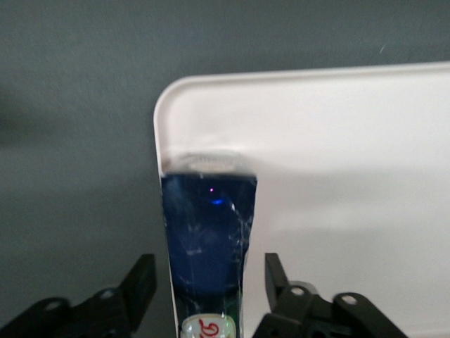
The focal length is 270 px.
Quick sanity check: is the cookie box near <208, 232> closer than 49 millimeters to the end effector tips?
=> yes
